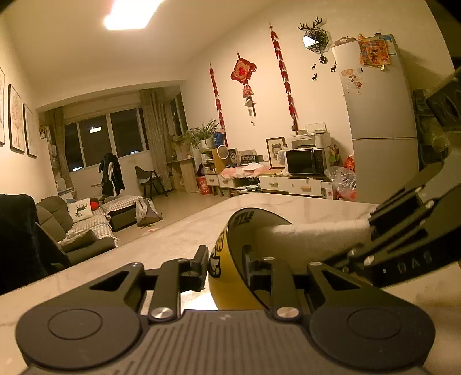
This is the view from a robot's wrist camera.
Question: How far is the microwave @ column 308, row 160 from where the picture was taken, in metres? Digits only.
Answer: 2.00

Question: Please work out how wide the microwave @ column 308, row 160 is. (in metres) Digits only.
Answer: 0.26

